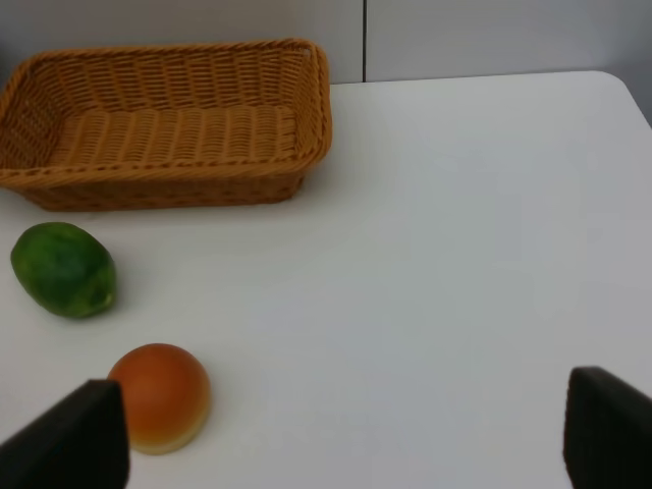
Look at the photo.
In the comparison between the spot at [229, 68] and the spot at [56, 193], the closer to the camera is the spot at [56, 193].
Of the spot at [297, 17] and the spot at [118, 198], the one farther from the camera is the spot at [297, 17].
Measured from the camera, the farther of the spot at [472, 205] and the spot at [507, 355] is the spot at [472, 205].
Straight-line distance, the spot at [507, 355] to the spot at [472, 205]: fifteen centimetres.
